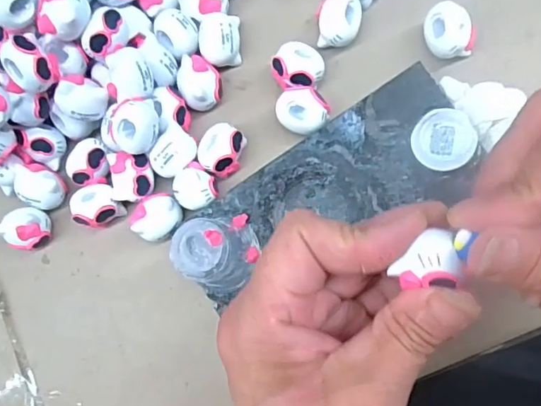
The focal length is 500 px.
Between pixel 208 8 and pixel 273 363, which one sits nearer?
pixel 273 363

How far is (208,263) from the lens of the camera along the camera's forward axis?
212mm

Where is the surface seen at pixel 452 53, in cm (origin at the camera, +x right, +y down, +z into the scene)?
(8.8, -7.2, 25.4)

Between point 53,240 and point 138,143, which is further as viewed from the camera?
point 53,240

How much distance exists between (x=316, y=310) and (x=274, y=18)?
0.185 metres

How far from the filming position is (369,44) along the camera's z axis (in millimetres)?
279

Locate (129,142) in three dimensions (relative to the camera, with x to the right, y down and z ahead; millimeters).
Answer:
(-70, -29, 251)

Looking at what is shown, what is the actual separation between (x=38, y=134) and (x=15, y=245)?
6.1 cm

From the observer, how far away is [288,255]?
160mm

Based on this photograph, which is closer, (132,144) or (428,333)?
(428,333)

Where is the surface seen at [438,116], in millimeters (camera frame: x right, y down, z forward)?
(78, -39, 240)

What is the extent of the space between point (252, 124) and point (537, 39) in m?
0.149

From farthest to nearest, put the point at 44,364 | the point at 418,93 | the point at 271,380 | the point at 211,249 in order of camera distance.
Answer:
the point at 44,364, the point at 418,93, the point at 211,249, the point at 271,380

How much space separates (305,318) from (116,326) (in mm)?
143

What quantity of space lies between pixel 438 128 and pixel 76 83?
178mm

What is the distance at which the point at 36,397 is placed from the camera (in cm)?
26.7

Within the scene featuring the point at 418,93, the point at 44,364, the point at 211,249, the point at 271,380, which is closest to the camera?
the point at 271,380

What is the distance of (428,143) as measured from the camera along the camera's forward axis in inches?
9.37

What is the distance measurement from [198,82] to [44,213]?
112 millimetres

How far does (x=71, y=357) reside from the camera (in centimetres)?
26.8

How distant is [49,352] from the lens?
0.273m

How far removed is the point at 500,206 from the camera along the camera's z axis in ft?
0.487

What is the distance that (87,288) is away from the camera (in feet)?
0.900
